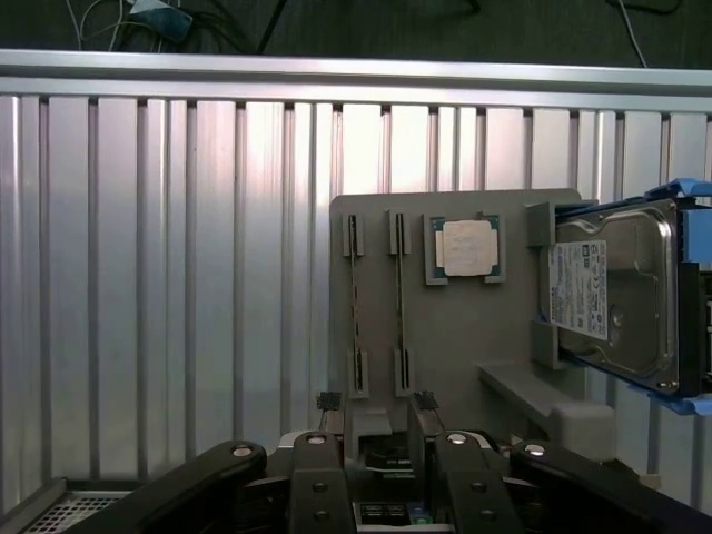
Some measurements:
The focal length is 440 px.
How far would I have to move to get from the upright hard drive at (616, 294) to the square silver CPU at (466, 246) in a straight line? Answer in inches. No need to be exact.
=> Approx. 5 inches.
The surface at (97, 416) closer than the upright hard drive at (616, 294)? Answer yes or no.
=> No.
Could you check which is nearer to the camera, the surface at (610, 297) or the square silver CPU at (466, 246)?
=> The surface at (610, 297).
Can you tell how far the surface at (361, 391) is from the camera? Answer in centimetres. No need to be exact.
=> Approx. 34 centimetres.
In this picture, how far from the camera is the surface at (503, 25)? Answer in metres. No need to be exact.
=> Approx. 1.21 metres.
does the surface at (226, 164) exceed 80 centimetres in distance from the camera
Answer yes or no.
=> No.
